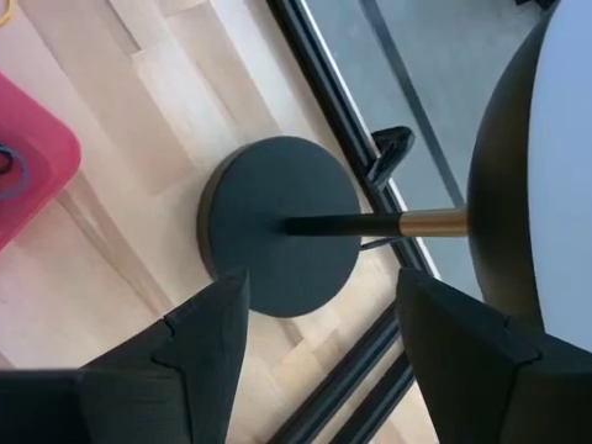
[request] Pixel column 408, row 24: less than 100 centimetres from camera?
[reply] No.
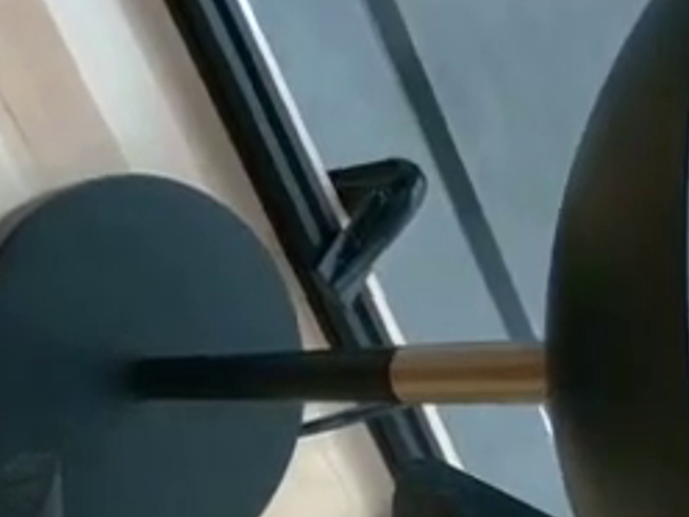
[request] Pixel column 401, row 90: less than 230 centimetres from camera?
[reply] Yes.
